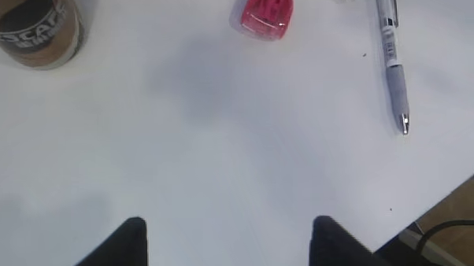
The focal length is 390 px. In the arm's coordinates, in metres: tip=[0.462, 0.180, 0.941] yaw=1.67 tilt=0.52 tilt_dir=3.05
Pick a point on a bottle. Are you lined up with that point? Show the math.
Bottle: pixel (23, 5)
Going straight down, the gripper lands at: (202, 216)
Gap right in the picture ≈ -0.103 m
Gap up in the picture ≈ 0.116 m
Picture right, in the arm's axes = (cos(yaw), sin(yaw)) = (cos(1.67), sin(1.67)) = (-0.099, 0.995)
Picture up, in the arm's axes = (-sin(yaw), cos(yaw)) = (-0.995, -0.099)
Move = gap right · picture right + gap up · picture up = -0.103 · (-0.099, 0.995) + 0.116 · (-0.995, -0.099) = (-0.105, -0.114) m
Goal = tip + move = (0.462, 0.180) + (-0.105, -0.114) = (0.357, 0.066) m
Length of the move = √((-0.105)² + (-0.114)²) = 0.155 m
Lined up (within 0.02 m)? 0.155 ≥ 0.02, so no
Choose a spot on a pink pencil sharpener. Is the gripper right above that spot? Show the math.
Pink pencil sharpener: pixel (268, 9)
Going straight down, the gripper lands at: (202, 216)
Gap right in the picture ≈ 0.047 m
Gap up in the picture ≈ 0.157 m
Picture right, in the arm's axes = (cos(yaw), sin(yaw)) = (cos(1.67), sin(1.67)) = (-0.099, 0.995)
Picture up, in the arm's axes = (-sin(yaw), cos(yaw)) = (-0.995, -0.099)
Move = gap right · picture right + gap up · picture up = 0.047 · (-0.099, 0.995) + 0.157 · (-0.995, -0.099) = (-0.161, 0.031) m
Goal = tip + move = (0.462, 0.180) + (-0.161, 0.031) = (0.301, 0.211) m
Length of the move = √((-0.161)² + 0.031²) = 0.164 m
Lined up (within 0.02 m)? 0.164 ≥ 0.02, so no
